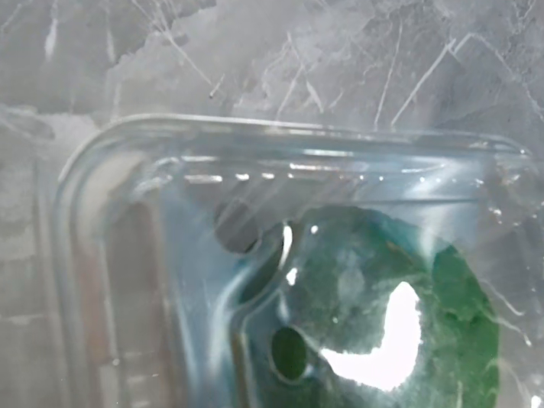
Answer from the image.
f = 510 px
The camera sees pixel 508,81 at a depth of 252 millimetres.
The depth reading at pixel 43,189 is 135 millimetres.
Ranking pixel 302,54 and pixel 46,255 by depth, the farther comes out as pixel 302,54.
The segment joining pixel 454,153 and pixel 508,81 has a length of 65 millimetres.
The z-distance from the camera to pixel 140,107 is 155 millimetres.
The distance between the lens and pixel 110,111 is 150 millimetres.
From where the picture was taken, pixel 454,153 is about 216 millimetres away.
